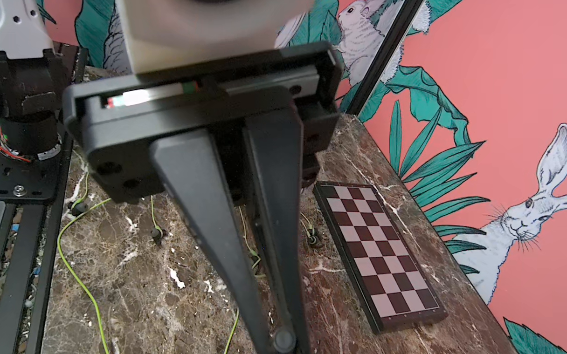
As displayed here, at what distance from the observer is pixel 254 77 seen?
124mm

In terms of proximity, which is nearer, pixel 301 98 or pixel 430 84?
pixel 301 98

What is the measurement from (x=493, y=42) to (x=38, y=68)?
2.582ft

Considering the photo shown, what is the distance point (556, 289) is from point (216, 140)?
68.5 centimetres

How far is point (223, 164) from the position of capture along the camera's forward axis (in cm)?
13.4

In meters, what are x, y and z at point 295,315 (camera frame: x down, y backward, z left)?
(0.044, -0.102, -0.004)

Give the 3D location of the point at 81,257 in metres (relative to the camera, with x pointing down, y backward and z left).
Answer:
(0.095, -0.380, 0.251)

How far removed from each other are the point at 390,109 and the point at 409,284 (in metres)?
0.508

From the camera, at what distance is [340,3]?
0.785 m

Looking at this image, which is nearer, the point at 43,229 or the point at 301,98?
the point at 301,98

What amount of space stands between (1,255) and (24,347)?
11.0 centimetres

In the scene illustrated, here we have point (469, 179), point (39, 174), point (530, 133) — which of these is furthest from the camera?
point (469, 179)

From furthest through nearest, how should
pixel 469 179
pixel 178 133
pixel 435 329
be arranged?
pixel 469 179 > pixel 435 329 > pixel 178 133

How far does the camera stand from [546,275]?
553 millimetres

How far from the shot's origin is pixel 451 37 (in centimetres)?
74.8

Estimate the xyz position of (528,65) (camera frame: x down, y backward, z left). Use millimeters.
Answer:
(-192, -607, -459)

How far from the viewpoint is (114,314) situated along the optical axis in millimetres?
350

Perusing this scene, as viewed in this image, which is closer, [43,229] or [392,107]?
[43,229]

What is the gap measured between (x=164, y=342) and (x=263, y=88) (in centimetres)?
33.6

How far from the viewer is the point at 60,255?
373mm

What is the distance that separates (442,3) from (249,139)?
2.773 feet

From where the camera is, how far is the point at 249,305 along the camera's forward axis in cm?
9.9

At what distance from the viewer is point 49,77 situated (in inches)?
15.05
